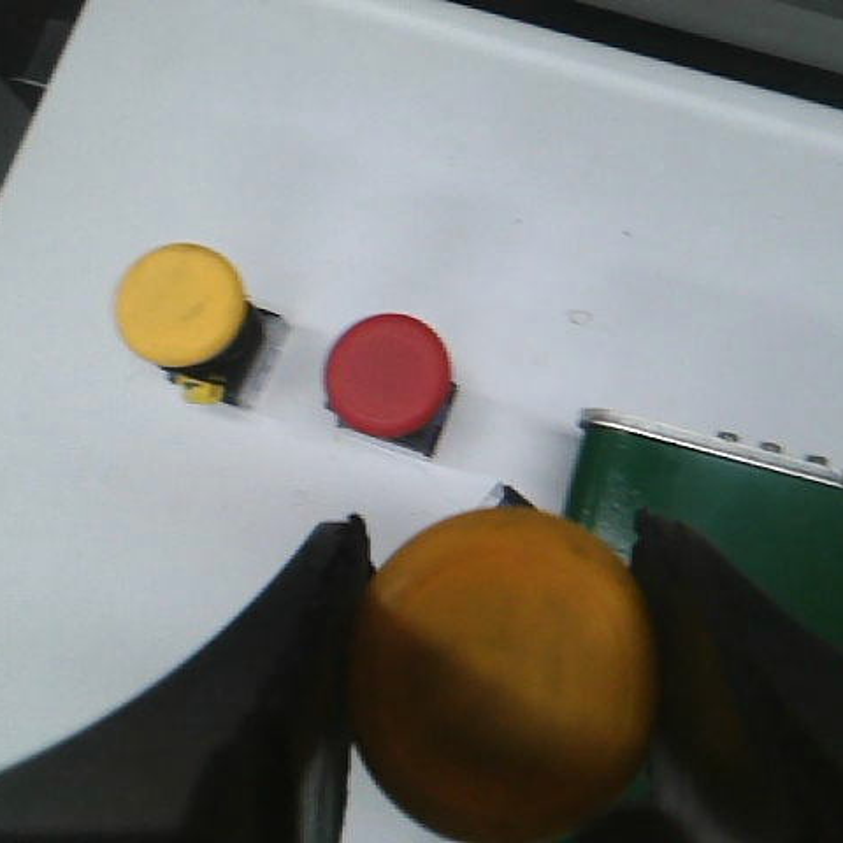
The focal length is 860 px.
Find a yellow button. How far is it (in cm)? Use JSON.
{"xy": [181, 297], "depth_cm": 26.0}
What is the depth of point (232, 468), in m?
0.323
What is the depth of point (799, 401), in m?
0.342
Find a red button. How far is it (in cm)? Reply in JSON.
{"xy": [387, 373], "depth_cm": 25.8}
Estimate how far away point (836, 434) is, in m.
0.340
